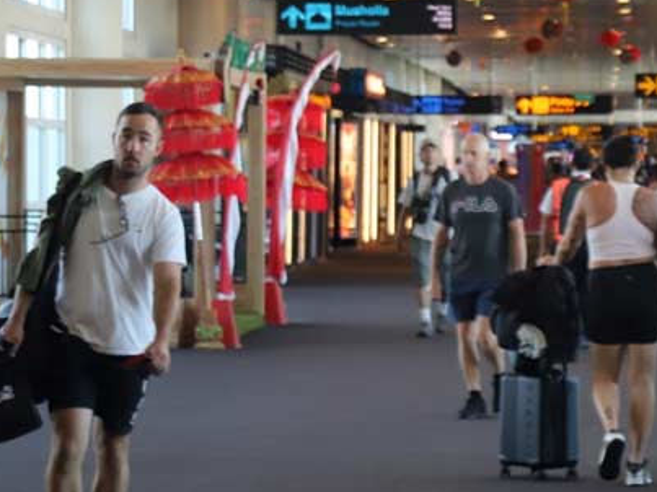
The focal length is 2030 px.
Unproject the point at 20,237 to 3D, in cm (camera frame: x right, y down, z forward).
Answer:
(-301, -9, 1989)

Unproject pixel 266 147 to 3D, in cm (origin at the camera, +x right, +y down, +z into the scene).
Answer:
(-66, -106, 2179)

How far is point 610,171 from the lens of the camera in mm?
9763

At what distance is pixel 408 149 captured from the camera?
57.2 meters

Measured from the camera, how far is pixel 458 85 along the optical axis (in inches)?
2919

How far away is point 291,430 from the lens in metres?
11.7

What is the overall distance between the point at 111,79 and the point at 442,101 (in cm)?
3117

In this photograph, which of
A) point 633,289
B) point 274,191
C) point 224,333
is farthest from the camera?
point 274,191

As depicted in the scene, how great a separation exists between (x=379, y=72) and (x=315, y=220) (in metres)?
13.2

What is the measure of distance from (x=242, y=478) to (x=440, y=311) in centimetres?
1074

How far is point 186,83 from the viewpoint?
17327 mm

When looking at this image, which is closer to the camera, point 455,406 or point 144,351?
point 144,351

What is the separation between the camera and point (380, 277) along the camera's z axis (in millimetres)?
30277

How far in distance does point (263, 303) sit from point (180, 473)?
11.1m

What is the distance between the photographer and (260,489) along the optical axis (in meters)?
9.33

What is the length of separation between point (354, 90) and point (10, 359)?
30753mm

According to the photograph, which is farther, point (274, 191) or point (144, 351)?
point (274, 191)

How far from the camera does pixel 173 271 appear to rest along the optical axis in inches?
274

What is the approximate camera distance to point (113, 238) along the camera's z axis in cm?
689

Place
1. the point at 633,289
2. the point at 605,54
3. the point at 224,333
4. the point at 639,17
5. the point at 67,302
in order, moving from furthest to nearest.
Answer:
the point at 605,54, the point at 639,17, the point at 224,333, the point at 633,289, the point at 67,302

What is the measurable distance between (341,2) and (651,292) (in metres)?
16.4

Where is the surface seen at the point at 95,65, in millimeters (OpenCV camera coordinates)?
(-2057, -1590, 17934)

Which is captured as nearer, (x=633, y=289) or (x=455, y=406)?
(x=633, y=289)
